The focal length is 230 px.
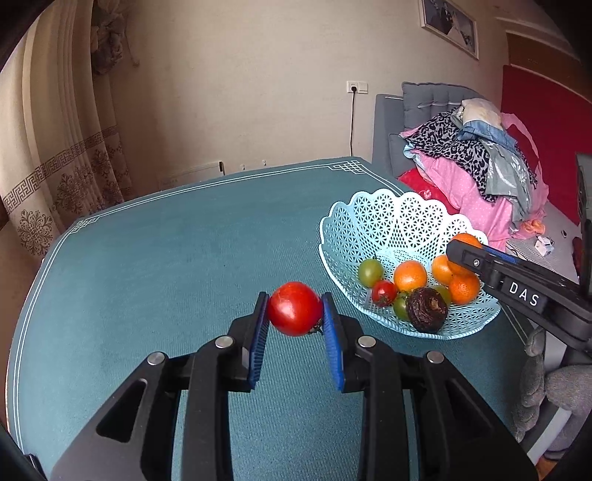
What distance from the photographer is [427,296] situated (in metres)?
0.164

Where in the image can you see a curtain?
[56,148]

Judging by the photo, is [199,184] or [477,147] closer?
[199,184]

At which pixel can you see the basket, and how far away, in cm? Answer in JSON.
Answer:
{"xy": [389, 218], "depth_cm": 29.3}

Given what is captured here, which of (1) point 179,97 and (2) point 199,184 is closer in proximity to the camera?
(2) point 199,184

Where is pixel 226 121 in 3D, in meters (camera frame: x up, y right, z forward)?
(0.724, -0.397, 1.178)

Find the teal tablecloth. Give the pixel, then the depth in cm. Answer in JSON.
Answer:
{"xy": [167, 259], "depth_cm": 28.1}

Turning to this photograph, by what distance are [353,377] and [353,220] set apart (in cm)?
23.2

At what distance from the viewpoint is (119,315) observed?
8.10 inches

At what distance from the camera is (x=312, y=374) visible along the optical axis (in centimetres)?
17.4

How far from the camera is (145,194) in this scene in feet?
4.054

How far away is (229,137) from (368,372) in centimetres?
142.7

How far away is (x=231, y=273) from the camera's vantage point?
0.868 ft

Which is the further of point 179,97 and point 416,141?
point 416,141

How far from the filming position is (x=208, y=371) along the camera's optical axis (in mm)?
63

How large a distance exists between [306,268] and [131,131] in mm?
1374

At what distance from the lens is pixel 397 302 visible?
0.637 ft

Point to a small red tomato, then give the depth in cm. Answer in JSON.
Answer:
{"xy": [384, 292], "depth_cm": 20.3}

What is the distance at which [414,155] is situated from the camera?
1287 millimetres

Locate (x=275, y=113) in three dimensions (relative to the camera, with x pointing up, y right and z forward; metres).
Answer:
(0.804, -0.109, 1.247)

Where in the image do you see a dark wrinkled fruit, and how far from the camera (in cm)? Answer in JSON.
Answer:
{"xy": [426, 309], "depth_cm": 15.6}

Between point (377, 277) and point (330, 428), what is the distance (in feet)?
0.506
